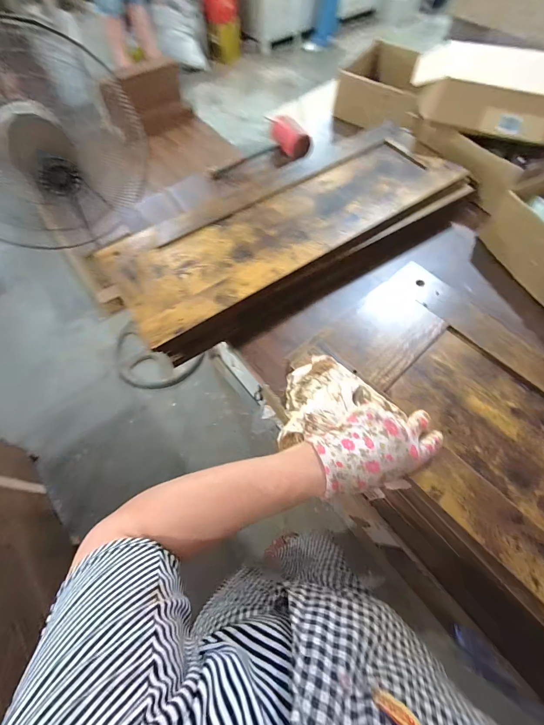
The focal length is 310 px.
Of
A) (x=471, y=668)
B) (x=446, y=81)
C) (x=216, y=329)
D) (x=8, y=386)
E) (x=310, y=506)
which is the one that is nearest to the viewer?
(x=216, y=329)

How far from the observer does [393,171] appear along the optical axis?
2.455 ft

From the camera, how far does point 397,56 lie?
94.2cm

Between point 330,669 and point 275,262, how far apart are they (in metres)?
0.58

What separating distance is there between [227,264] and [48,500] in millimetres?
1201

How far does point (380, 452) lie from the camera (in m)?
0.31

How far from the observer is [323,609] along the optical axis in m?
0.27

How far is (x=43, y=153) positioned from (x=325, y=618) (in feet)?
3.40

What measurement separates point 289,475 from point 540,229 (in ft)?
2.41

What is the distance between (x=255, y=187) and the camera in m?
0.73

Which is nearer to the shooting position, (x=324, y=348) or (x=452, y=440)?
(x=452, y=440)

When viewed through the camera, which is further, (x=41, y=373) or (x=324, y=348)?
(x=41, y=373)

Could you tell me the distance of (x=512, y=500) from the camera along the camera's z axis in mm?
355

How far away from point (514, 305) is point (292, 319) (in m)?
0.51

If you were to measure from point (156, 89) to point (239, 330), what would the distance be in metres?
1.91

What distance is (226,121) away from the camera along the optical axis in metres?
2.27

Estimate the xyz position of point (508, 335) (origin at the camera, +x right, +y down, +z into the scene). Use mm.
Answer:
(336, -38, 445)

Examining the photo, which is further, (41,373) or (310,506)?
(41,373)

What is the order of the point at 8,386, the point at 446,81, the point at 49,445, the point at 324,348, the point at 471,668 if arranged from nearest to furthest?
the point at 324,348, the point at 446,81, the point at 471,668, the point at 49,445, the point at 8,386

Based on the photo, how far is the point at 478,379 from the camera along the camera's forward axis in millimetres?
418

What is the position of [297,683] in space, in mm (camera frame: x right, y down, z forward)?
(16, 206, 201)

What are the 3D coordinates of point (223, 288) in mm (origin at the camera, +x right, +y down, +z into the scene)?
(-92, -141, 597)

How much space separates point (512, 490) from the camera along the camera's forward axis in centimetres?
35.9
